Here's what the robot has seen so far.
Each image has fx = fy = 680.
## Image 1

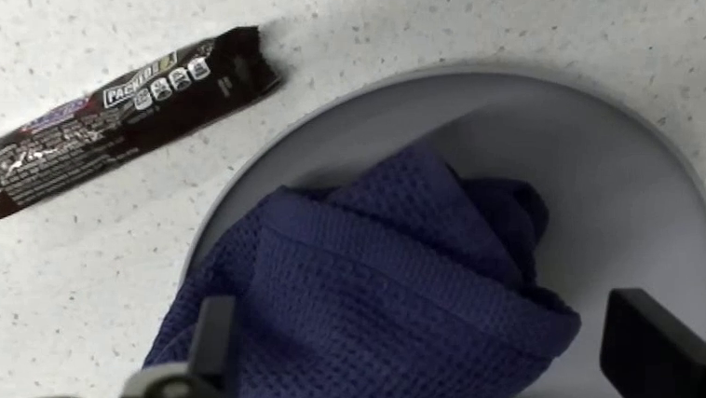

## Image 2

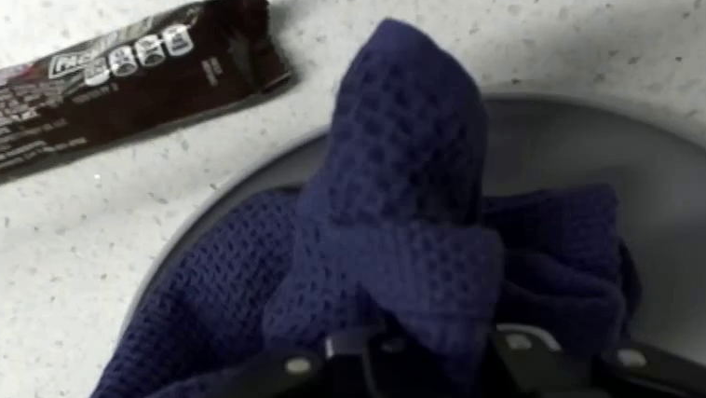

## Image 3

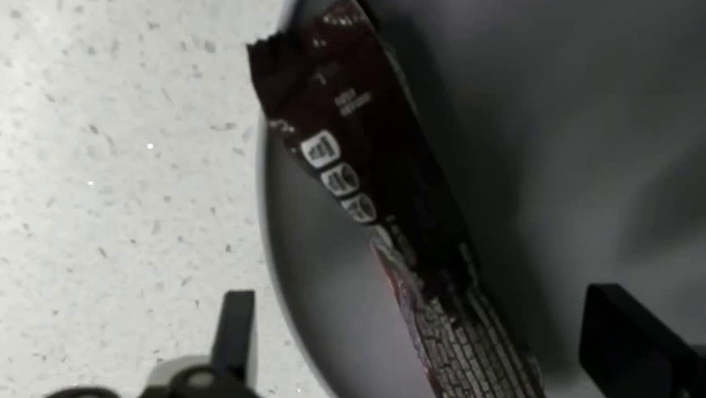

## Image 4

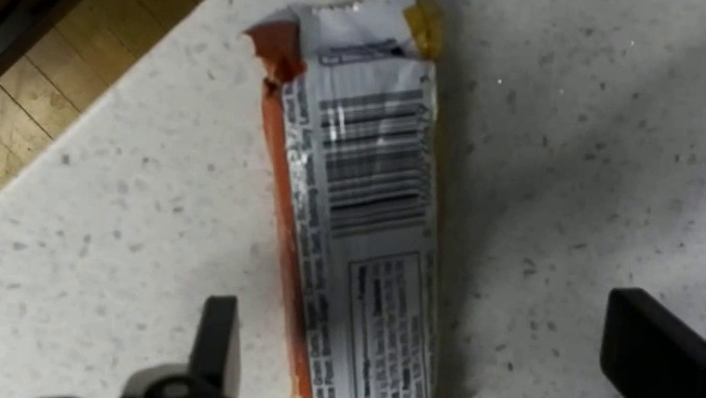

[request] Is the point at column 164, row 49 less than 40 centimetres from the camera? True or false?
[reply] True
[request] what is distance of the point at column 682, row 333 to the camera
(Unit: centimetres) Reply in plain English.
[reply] It's about 14 centimetres away.
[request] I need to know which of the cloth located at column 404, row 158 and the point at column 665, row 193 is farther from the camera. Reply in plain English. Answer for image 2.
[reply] the point at column 665, row 193
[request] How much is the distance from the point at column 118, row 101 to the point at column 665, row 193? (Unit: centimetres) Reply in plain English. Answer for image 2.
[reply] I'd say 17 centimetres.
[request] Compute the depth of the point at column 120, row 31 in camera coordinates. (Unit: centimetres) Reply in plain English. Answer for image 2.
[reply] The point at column 120, row 31 sits about 20 centimetres away.
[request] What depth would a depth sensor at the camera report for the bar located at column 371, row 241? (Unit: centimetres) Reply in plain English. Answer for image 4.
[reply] The camera is 16 centimetres from the bar located at column 371, row 241.
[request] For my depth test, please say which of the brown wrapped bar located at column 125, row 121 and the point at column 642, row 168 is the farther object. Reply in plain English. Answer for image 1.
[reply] the point at column 642, row 168
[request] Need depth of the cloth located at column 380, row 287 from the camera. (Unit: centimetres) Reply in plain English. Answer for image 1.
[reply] It's about 25 centimetres away.
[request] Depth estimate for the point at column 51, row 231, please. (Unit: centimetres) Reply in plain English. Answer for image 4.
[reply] I'd say 17 centimetres.
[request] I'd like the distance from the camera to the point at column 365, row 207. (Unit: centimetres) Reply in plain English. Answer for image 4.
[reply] 16 centimetres, roughly.
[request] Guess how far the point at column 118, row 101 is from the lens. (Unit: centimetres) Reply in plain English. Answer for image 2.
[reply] Somewhere near 19 centimetres.
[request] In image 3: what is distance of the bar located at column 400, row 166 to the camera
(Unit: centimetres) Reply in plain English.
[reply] That's 16 centimetres.
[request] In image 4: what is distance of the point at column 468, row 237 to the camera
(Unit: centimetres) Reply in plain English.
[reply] The point at column 468, row 237 sits about 19 centimetres away.
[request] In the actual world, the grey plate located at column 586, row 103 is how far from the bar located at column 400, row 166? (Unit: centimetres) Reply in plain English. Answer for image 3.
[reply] approx 5 centimetres
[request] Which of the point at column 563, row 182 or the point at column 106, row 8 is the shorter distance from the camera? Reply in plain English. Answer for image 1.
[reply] The nearer one is the point at column 106, row 8.
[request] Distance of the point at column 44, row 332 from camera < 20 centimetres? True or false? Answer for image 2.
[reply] False
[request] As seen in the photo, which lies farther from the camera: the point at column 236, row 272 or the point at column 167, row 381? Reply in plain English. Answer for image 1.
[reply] the point at column 236, row 272
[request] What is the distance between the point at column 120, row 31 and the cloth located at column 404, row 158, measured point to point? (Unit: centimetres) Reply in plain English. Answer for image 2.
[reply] Best guess: 11 centimetres.
